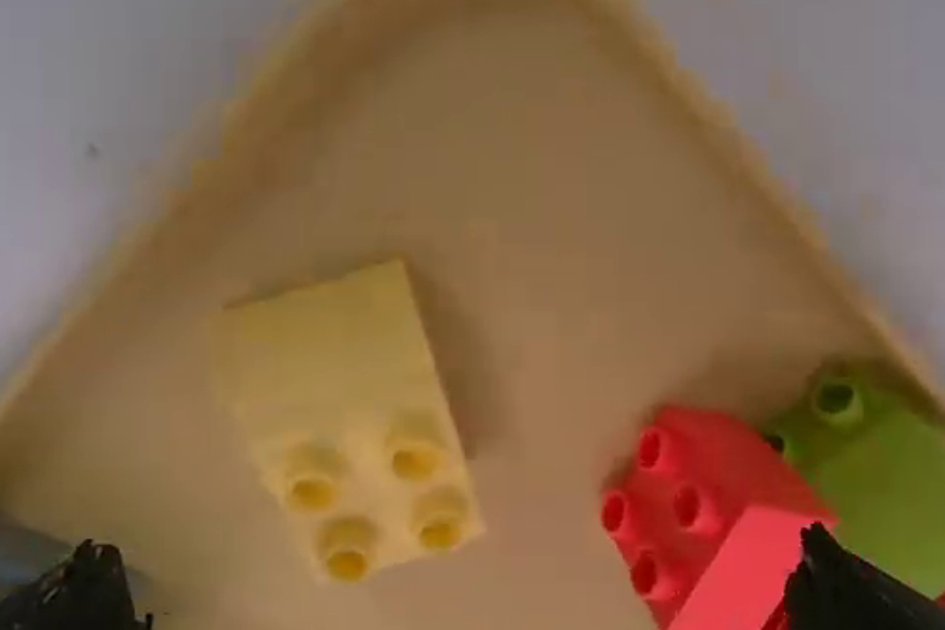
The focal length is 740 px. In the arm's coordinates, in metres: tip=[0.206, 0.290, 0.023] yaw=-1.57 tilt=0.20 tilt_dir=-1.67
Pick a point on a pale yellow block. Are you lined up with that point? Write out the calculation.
Pale yellow block: pixel (350, 414)
Where the gripper would land: (421, 462)
Gap right in the image ~ -0.010 m
Gap up in the image ~ 0.008 m
Image right, in the arm's axes = (cos(yaw), sin(yaw)) = (cos(-1.57), sin(-1.57)) = (0.001, -1.000)
Image up, in the arm's axes = (-sin(yaw), cos(yaw)) = (1.000, 0.001)
Move = gap right * image right + gap up * image up = -0.010 * (0.001, -1.000) + 0.008 * (1.000, 0.001) = (0.008, 0.010) m
Goal = tip + move = (0.206, 0.290) + (0.008, 0.010) = (0.214, 0.300) m
Distance to move = sqrt(0.008**2 + 0.010**2) = 0.013 m
Lined up (within 0.02 m)? 0.013 < 0.02, so yes
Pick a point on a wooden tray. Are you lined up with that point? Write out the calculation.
Wooden tray: pixel (549, 162)
Where the gripper would land: (421, 462)
Gap right in the image ~ 0.026 m
Gap up in the image ~ 0.041 m
Image right, in the arm's axes = (cos(yaw), sin(yaw)) = (cos(-1.57), sin(-1.57)) = (0.001, -1.000)
Image up, in the arm's axes = (-sin(yaw), cos(yaw)) = (1.000, 0.001)
Move = gap right * image right + gap up * image up = 0.026 * (0.001, -1.000) + 0.041 * (1.000, 0.001) = (0.041, -0.026) m
Goal = tip + move = (0.206, 0.290) + (0.041, -0.026) = (0.247, 0.264) m
Distance to move = sqrt(0.041**2 + (-0.026)**2) = 0.049 m
Lined up (within 0.02 m)? 0.049 >= 0.02, so no
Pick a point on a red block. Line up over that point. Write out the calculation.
Red block: pixel (710, 520)
Where the gripper would land: (421, 462)
Gap right in the image ~ 0.048 m
Gap up in the image ~ -0.014 m
Image right, in the arm's axes = (cos(yaw), sin(yaw)) = (cos(-1.57), sin(-1.57)) = (0.001, -1.000)
Image up, in the arm's axes = (-sin(yaw), cos(yaw)) = (1.000, 0.001)
Move = gap right * image right + gap up * image up = 0.048 * (0.001, -1.000) + (-0.014) * (1.000, 0.001) = (-0.014, -0.048) m
Goal = tip + move = (0.206, 0.290) + (-0.014, -0.048) = (0.192, 0.242) m
Distance to move = sqrt((-0.014)**2 + (-0.048)**2) = 0.050 m
Lined up before moving (within 0.02 m)? 0.050 >= 0.02, so no
